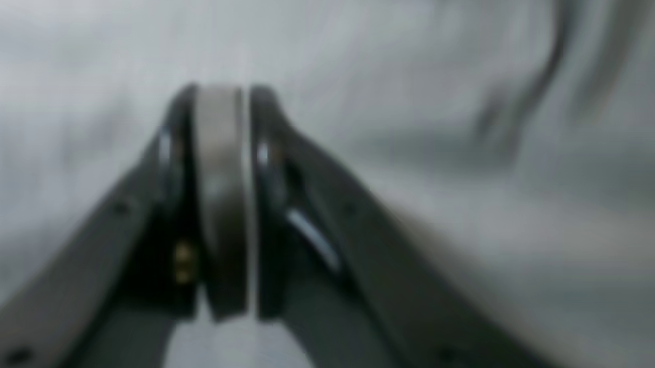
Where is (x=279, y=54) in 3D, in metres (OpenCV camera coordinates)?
(-0.017, -0.043, 0.182)

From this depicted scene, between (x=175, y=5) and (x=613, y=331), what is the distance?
0.165 metres

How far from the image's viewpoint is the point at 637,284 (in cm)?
16.6

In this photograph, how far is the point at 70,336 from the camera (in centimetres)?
5.7

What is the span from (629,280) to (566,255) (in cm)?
1.7

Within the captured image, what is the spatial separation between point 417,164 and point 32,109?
4.98 inches

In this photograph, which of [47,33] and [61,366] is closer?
[61,366]

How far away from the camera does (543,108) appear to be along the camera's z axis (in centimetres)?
18.0

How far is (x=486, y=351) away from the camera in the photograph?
6.2 cm

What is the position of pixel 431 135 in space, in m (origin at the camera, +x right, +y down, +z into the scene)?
(0.031, -0.015, 0.177)

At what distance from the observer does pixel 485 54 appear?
184mm

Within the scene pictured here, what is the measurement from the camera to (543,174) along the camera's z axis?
175 millimetres

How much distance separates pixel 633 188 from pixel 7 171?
0.190m

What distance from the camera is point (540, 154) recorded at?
0.177 m

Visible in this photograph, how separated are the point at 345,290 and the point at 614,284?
0.393 feet

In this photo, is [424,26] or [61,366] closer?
[61,366]

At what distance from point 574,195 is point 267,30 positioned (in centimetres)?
10.7

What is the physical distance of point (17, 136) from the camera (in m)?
0.168

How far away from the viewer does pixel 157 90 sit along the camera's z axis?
0.175 metres

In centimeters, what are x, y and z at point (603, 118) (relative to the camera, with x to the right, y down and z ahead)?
(8.1, -2.0, 17.9)
